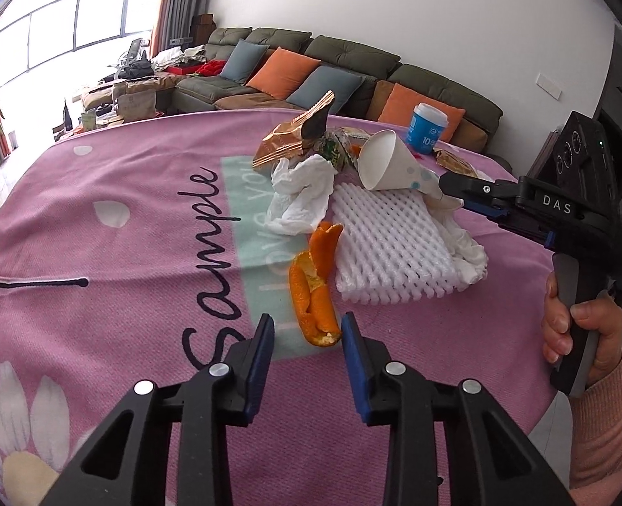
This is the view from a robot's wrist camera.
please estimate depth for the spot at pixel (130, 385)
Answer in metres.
about 0.085 metres
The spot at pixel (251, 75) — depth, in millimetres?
about 1621 millimetres
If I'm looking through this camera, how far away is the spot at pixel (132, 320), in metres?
about 0.105 metres
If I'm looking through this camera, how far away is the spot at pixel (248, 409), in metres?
about 0.063 metres
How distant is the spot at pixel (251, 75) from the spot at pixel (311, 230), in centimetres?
about 205.0 centimetres
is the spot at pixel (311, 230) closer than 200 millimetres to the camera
yep
